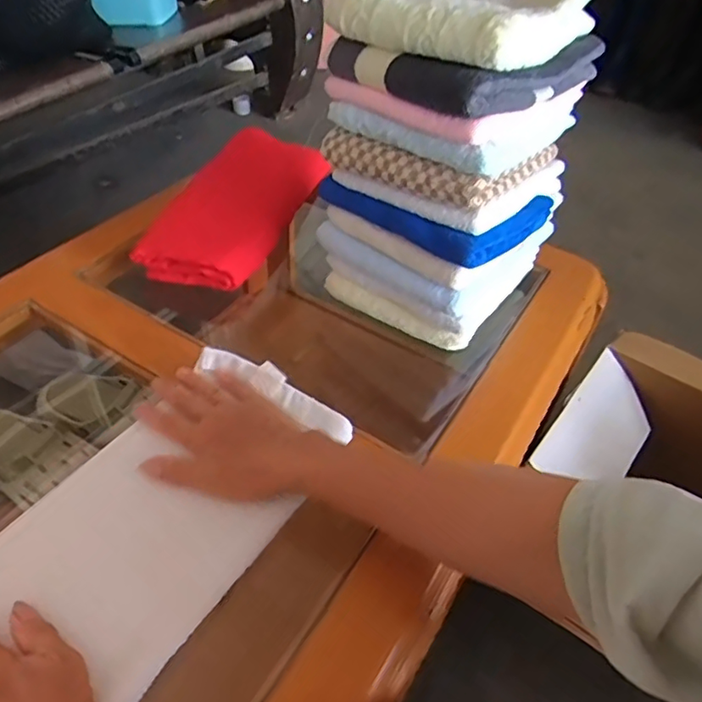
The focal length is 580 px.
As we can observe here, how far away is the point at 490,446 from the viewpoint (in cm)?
60.7

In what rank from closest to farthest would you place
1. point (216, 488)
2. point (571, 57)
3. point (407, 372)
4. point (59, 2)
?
point (216, 488)
point (571, 57)
point (407, 372)
point (59, 2)

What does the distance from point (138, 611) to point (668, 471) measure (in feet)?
2.41

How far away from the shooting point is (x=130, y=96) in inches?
52.45

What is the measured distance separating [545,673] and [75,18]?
143.9cm

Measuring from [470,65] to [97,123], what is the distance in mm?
1113

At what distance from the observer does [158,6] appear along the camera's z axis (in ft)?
4.39

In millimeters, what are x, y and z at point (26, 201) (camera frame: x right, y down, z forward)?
(-711, -328, 1273)

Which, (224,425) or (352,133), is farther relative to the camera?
(352,133)

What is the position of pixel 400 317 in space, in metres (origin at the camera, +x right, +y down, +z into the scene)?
(0.052, -0.035, 0.609)

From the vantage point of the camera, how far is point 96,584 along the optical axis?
0.42 metres

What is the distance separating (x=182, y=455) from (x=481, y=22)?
15.84 inches

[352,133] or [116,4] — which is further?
[116,4]

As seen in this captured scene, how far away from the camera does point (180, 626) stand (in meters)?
0.40

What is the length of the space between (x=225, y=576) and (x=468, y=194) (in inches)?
14.17

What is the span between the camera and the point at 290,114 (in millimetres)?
1826

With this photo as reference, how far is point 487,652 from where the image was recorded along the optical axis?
0.69 metres

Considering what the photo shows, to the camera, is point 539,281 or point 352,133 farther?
point 539,281

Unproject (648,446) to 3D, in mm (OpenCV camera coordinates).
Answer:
(426, 137, 832)

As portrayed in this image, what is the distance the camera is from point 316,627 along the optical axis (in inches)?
15.87

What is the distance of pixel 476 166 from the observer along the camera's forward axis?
1.551ft

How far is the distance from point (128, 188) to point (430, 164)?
4.157 ft

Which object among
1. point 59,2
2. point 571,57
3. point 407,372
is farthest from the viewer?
point 59,2
